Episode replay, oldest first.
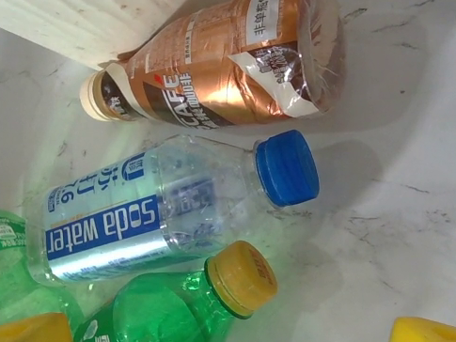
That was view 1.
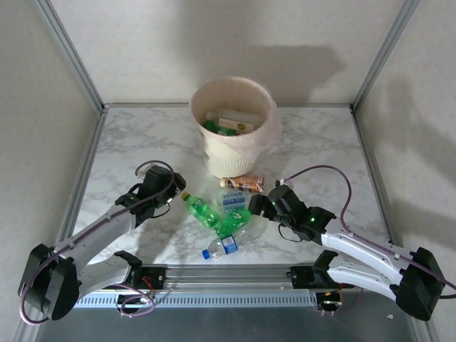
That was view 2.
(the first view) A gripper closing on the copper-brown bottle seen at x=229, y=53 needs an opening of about 52 millimetres.
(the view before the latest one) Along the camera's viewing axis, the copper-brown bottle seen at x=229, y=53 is 154 millimetres out.
